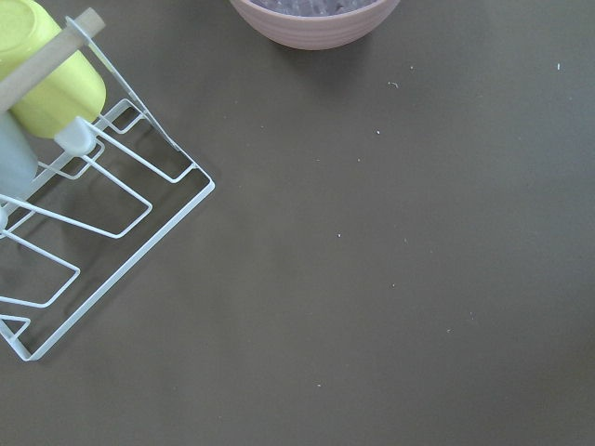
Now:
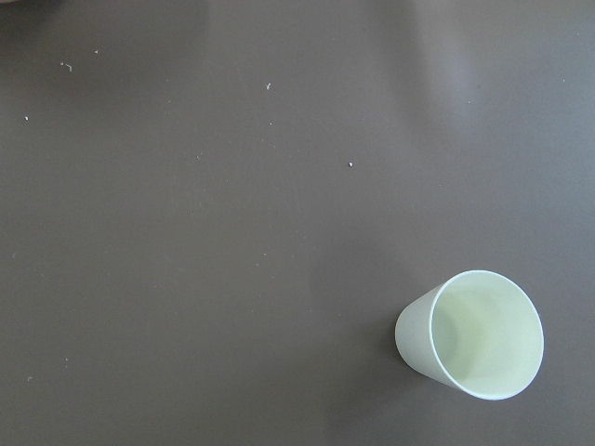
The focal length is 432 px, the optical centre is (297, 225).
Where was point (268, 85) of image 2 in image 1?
[558, 66]
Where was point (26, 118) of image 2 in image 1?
[378, 132]
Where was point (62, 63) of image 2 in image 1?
[389, 82]
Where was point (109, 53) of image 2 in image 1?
[421, 66]
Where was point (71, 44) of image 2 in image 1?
[390, 65]
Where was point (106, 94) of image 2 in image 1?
[431, 100]
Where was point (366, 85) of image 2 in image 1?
out of view
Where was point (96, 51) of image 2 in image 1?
[411, 67]
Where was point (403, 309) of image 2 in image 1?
out of view
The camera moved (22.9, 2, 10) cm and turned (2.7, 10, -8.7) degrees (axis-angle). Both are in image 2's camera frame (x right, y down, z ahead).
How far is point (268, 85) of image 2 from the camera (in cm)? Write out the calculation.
Match in image 1: (558, 66)
Lens distortion: small
Corrected for the turn = (558, 66) rotated by (-2.7, -10, 8.7) degrees = (478, 133)
Parallax in x = 478 - 268 = 210 px
Pixels from centre = 478 - 297 = 181 px
Depth = (focal length * move right - pixels from centre * move ahead) / parallax = (432 * 22.9 - 181 * 10) / 210 = (9892.8 - 1810) / 210 = 8082.8 / 210 = 38.5 cm
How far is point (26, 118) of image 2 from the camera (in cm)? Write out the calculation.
Match in image 1: (378, 132)
Lens distortion: small
Corrected for the turn = (378, 132) rotated by (-2.7, -10, 8.7) degrees = (313, 162)
Parallax in x = 313 - 26 = 287 px
Pixels from centre = 313 - 297 = 16 px
Depth = (focal length * move right - pixels from centre * move ahead) / parallax = (432 * 22.9 - 16 * 10) / 287 = (9892.8 - 160) / 287 = 9732.8 / 287 = 33.9 cm
